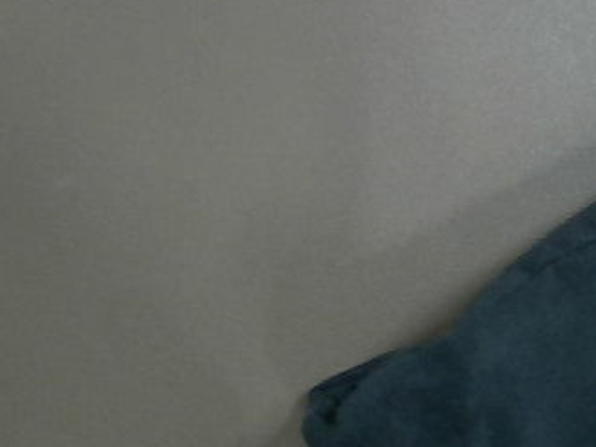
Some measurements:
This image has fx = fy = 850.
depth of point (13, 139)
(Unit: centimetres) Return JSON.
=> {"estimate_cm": 17.8}
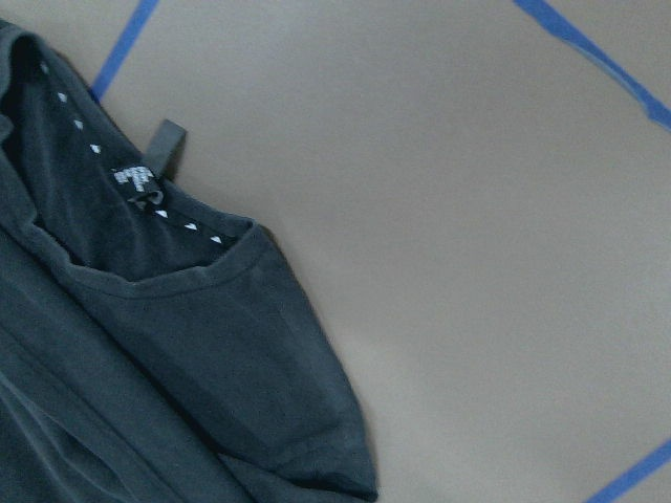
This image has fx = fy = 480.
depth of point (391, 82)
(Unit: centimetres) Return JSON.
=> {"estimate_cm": 26.9}
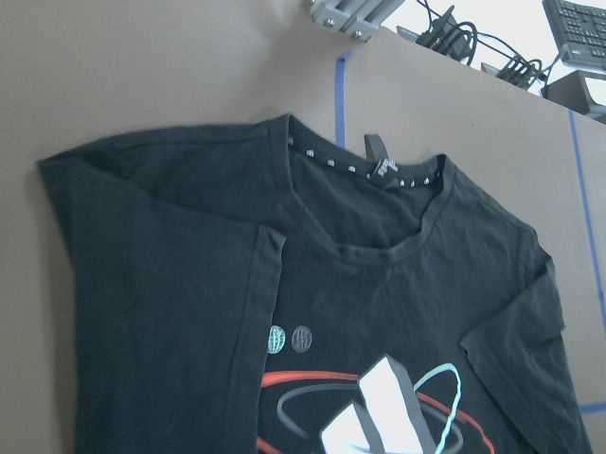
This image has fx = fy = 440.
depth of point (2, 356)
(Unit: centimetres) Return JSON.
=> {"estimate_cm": 24.3}
